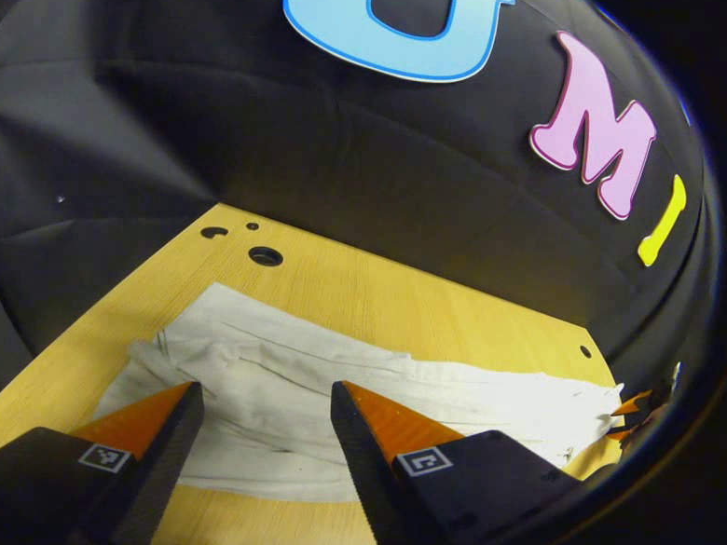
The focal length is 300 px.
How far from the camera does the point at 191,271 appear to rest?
32.5cm

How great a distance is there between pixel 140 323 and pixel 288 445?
189 mm

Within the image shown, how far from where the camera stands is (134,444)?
2.39 inches

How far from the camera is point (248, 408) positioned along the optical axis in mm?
203

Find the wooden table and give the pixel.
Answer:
[393,304]

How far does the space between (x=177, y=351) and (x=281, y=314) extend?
136mm

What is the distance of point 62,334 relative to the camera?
0.156 m

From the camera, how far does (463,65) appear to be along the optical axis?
29.8cm

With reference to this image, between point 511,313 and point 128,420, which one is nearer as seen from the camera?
point 128,420

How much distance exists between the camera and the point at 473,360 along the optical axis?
1.411 feet

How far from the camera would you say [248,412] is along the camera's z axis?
20.0 cm

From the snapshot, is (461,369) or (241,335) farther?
(461,369)

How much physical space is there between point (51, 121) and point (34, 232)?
0.235 meters

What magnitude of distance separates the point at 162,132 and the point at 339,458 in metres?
0.576

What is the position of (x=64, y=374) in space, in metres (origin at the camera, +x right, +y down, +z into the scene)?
(-0.223, 0.104, 0.133)

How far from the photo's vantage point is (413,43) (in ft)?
0.904

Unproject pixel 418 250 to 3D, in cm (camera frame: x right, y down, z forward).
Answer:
(10.9, -4.7, 57.4)

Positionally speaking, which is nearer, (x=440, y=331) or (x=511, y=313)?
(x=440, y=331)
